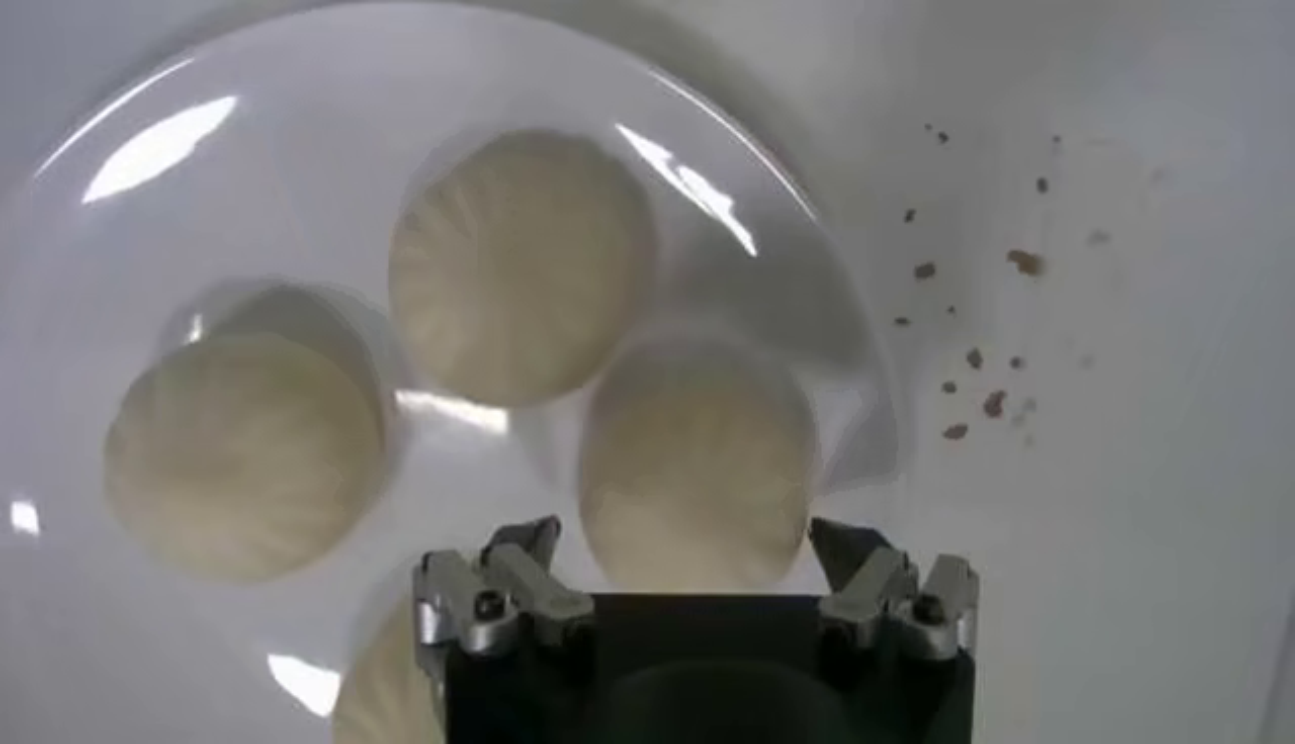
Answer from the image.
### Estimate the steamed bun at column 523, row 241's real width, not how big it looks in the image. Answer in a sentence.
The breadth of the steamed bun at column 523, row 241 is about 79 mm.

